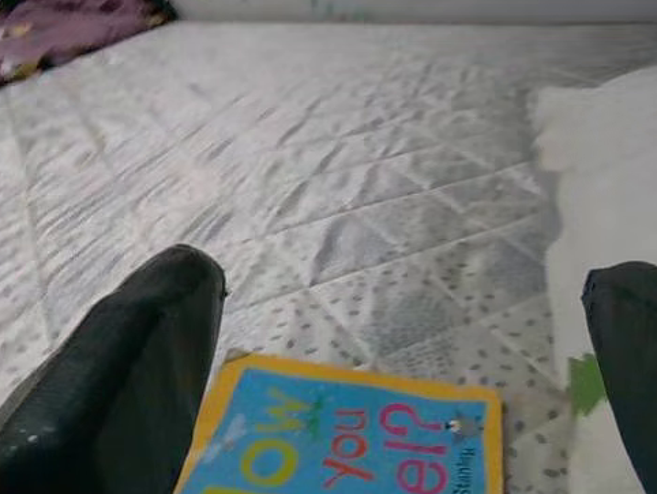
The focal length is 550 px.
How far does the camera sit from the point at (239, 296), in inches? 18.6
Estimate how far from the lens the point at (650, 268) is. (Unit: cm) 9.0
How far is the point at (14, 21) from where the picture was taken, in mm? 1493
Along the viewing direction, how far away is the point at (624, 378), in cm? 8.7
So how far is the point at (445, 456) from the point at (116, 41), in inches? 52.5
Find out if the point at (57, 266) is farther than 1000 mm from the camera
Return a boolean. false
